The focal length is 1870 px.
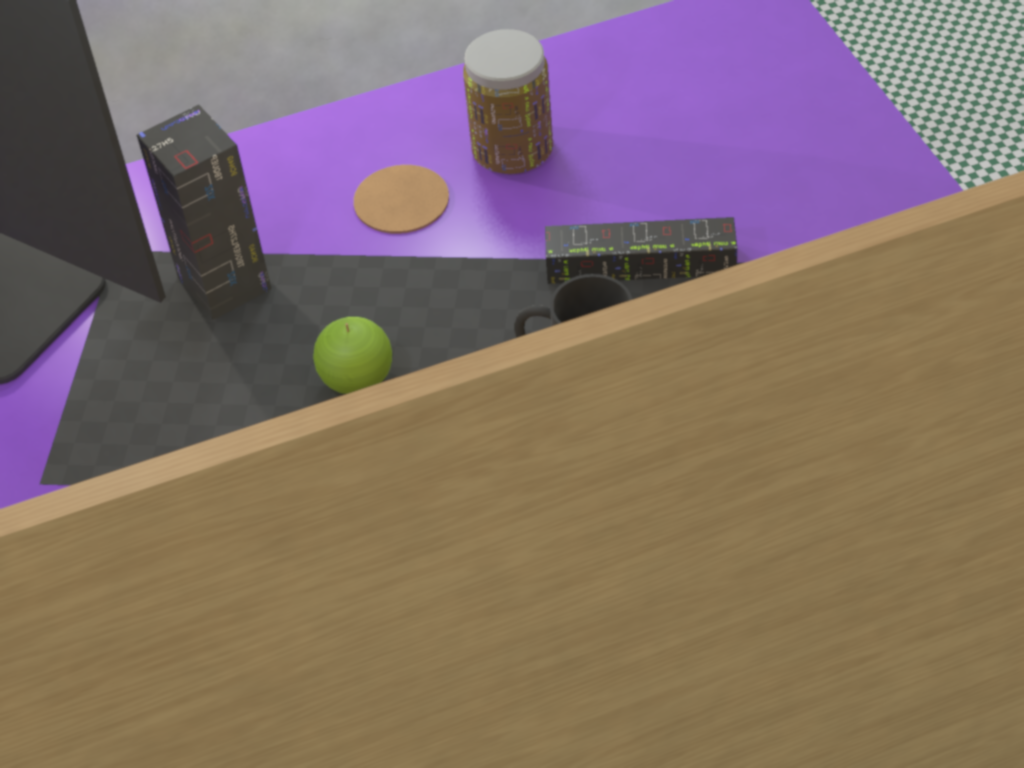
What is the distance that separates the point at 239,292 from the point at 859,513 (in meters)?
0.708

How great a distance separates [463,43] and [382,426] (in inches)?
49.60

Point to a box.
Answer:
[641,249]

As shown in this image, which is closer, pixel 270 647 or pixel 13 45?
pixel 270 647

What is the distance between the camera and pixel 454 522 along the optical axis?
1.215 m

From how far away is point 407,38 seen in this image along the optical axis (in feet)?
7.421

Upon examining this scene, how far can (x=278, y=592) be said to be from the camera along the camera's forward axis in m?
1.200

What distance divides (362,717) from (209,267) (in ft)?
1.942

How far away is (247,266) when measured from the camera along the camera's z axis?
1.812 metres

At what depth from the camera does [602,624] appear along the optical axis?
137.0 cm

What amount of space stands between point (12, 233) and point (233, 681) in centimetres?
64.7

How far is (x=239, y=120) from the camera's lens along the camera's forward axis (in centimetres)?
225.7

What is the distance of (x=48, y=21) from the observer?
1448 millimetres

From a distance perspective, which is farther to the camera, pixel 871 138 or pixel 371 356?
pixel 871 138

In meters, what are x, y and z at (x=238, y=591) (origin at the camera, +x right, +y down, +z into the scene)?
(-0.173, 0.132, 1.184)

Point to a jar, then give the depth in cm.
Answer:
(508,101), 185.5 cm

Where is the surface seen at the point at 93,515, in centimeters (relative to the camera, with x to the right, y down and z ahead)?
(-24.3, 7.6, 108.3)

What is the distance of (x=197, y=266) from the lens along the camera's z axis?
1.776m

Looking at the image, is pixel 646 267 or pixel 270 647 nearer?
pixel 270 647
